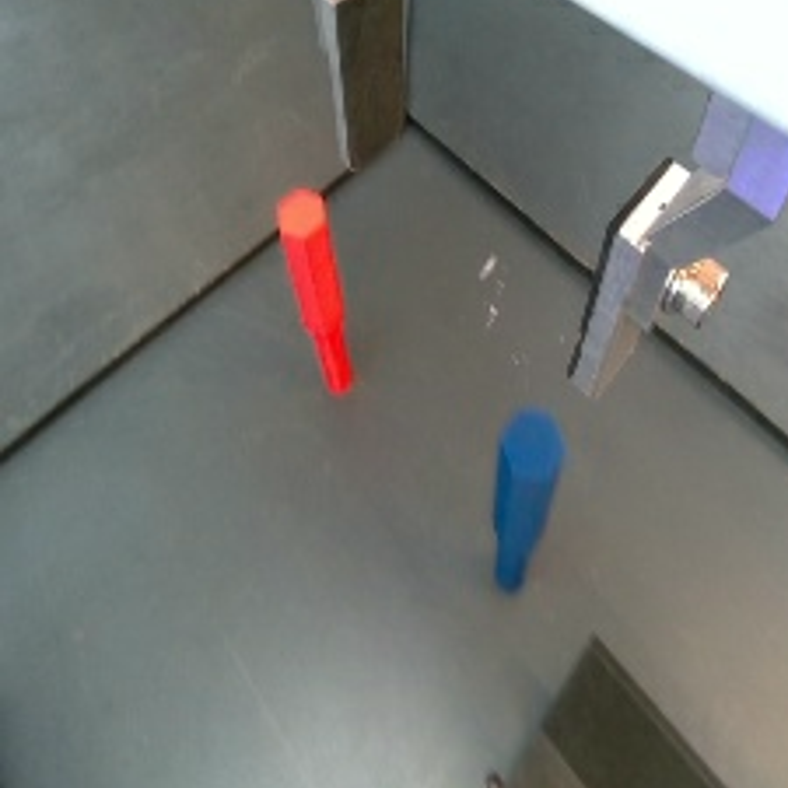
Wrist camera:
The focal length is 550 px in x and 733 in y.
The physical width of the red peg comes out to 20 millimetres.
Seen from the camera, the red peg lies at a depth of 239 millimetres.
